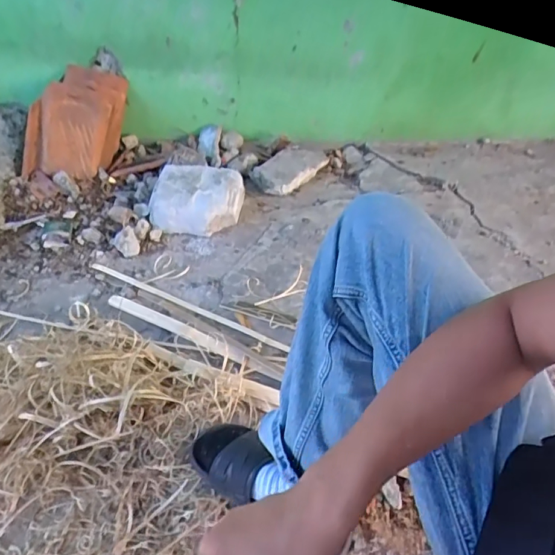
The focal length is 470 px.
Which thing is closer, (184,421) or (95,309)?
(184,421)

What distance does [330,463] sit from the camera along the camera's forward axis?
0.361 metres

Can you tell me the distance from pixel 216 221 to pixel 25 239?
1.716 feet

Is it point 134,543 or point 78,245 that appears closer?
point 134,543

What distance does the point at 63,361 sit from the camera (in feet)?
2.728

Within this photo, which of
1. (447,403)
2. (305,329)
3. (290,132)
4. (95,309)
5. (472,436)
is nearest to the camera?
(447,403)

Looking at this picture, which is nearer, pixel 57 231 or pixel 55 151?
pixel 57 231

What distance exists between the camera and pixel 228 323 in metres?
1.044

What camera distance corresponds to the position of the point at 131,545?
0.717 m

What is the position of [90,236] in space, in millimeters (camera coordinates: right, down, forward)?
(-507, -112, 1286)

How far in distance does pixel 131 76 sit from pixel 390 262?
1.513 m

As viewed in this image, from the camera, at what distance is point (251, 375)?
3.004ft

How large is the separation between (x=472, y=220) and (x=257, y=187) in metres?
0.624

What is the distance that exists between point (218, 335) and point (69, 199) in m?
0.731

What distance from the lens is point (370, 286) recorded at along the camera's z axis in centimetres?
49.7

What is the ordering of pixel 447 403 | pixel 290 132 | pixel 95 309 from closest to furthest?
pixel 447 403 < pixel 95 309 < pixel 290 132

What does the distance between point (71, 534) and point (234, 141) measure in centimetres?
118.6

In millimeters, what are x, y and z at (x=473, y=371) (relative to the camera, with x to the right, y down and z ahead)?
(157, 75, 380)

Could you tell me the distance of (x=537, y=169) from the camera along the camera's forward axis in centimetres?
143.4

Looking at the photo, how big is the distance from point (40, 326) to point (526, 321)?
95.4cm

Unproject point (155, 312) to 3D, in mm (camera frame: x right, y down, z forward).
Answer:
(-271, 79, 1055)

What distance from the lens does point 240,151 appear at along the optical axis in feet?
5.139

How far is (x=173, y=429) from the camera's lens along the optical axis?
836 millimetres
